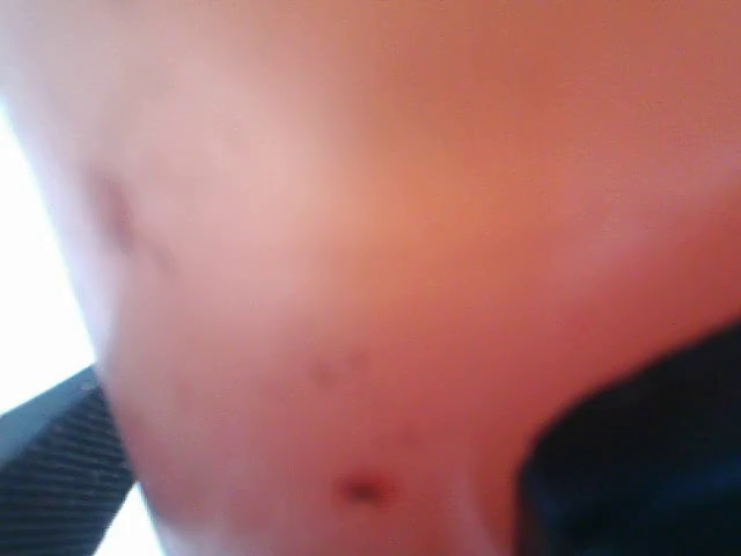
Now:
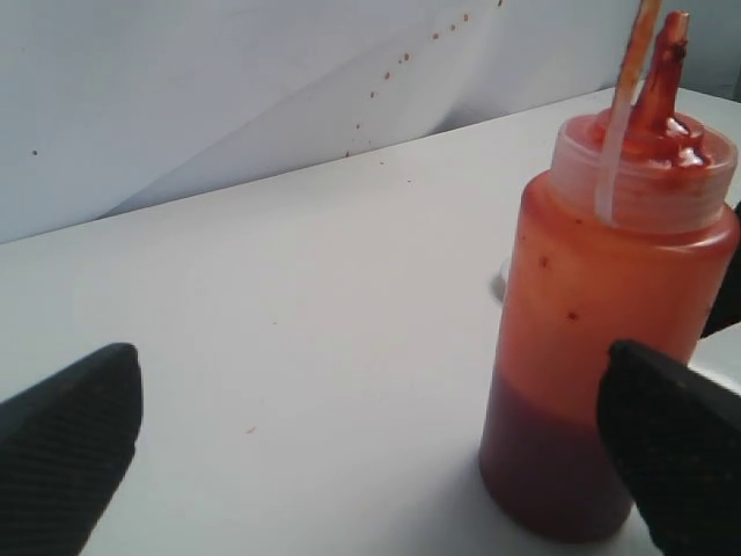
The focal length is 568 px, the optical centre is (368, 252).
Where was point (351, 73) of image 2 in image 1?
out of view
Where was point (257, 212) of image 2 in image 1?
out of view
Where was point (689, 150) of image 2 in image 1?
out of view
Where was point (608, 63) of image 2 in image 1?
out of view
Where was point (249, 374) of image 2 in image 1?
out of view
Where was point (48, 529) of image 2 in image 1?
on the gripper
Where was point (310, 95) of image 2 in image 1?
out of view
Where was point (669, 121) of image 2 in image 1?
out of view
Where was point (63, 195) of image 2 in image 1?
out of view
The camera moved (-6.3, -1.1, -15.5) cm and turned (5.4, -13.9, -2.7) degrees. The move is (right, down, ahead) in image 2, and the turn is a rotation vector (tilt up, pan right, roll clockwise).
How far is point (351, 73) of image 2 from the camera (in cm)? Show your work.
Match in image 1: out of view, so can't triangulate
Depth by eye ≈ 57.8 cm
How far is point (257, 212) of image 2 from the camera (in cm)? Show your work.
Match in image 1: out of view, so can't triangulate
Depth by eye ≈ 51.9 cm
